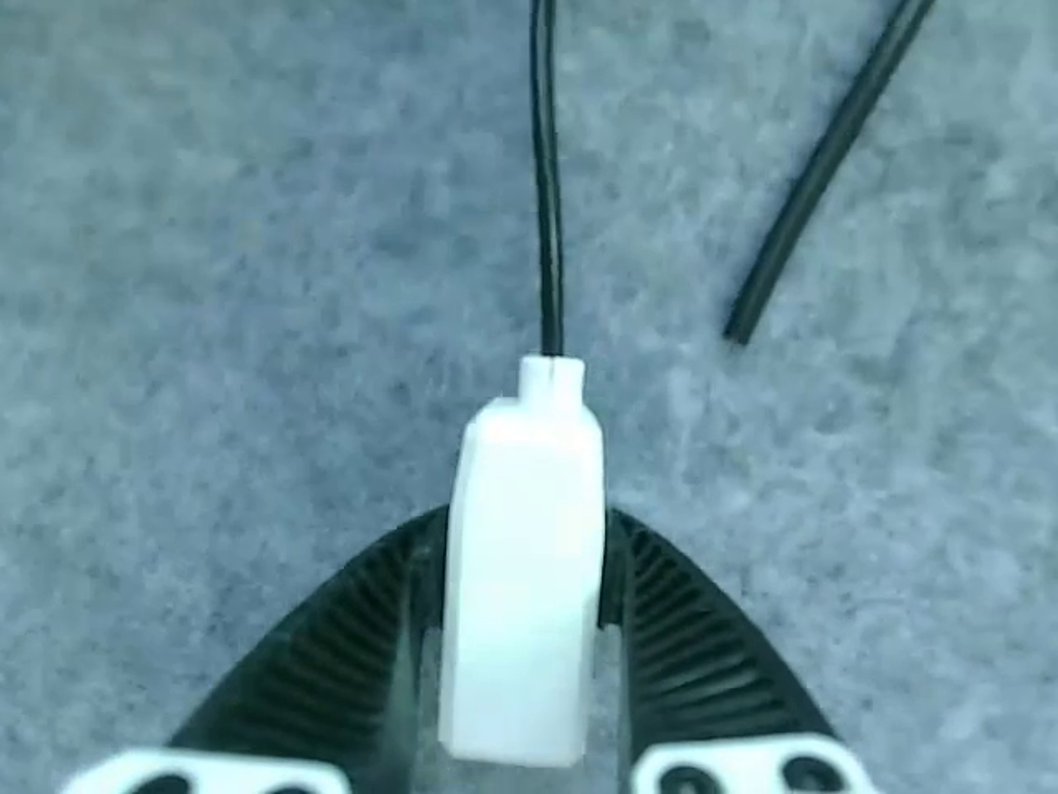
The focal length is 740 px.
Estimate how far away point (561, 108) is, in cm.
12.2
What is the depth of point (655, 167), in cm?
12.0
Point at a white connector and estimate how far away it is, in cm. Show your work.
Pixel: (523, 629)
Edge pixels: (513, 764), (536, 356)
Span in pixels = √((536 - 513)² + (764 - 356)²) = 409 px
Physical span ≈ 5.9 cm
Distance = focal length · physical span / span in pixels = 740 · 5.9 / 409 = 10.7 cm
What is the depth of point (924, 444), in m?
0.117
